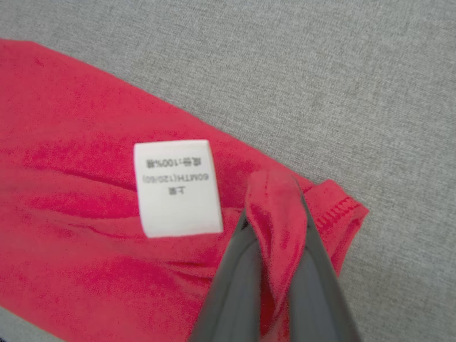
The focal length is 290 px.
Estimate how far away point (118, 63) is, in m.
0.160
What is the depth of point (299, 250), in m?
0.069
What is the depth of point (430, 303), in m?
0.122
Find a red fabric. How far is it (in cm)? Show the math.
Pixel: (37, 121)
Opposite edges: (18, 315), (129, 85)
Span in the image = sqrt((129 - 18)**2 + (315 - 85)**2) = 255 px
Actual span ~ 12.2 cm
Depth = focal length * actual span / span in the image = 290 * 12.2 / 255 = 13.9 cm
